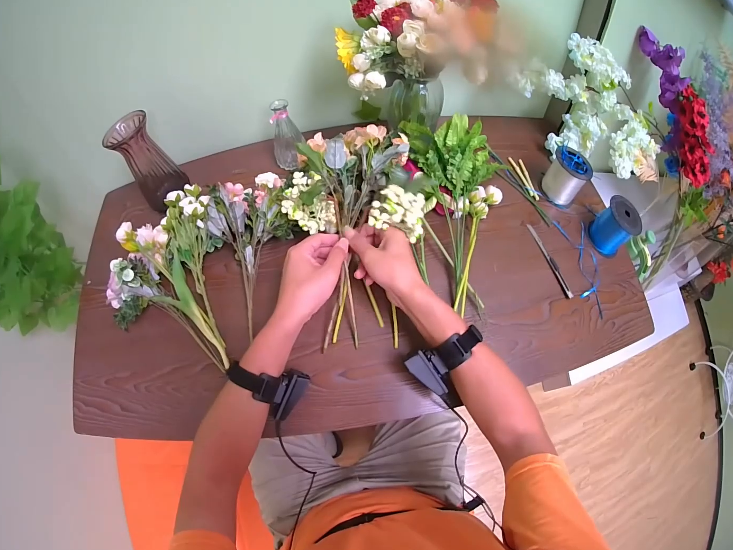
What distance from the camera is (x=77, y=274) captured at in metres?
0.542

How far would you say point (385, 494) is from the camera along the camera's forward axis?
470mm

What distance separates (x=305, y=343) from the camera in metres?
0.467

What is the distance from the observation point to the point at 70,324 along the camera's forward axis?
0.526 meters

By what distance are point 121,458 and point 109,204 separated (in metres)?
0.766

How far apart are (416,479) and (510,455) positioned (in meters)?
0.266

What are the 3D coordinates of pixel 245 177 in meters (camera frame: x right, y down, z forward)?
(-0.242, -0.202, 0.607)

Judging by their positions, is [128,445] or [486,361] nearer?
[486,361]

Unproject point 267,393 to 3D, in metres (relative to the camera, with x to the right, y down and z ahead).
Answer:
(-0.119, 0.143, 0.361)

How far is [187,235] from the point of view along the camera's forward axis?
1.518ft

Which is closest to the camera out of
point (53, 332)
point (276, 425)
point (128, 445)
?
point (276, 425)

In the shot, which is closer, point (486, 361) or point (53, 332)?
point (486, 361)

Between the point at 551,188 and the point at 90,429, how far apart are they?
1.038 metres

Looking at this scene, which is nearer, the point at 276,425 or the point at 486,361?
the point at 486,361

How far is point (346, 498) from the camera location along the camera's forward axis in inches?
18.54

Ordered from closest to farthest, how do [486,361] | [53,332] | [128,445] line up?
1. [486,361]
2. [53,332]
3. [128,445]

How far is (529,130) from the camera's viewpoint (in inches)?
27.95

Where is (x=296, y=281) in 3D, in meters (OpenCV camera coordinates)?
(-0.087, 0.007, 0.394)

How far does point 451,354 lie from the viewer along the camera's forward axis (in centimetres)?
37.9

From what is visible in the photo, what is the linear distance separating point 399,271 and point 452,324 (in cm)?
9.3

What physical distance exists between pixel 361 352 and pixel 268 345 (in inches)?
5.87

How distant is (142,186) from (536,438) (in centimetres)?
77.4

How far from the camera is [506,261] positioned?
528 mm
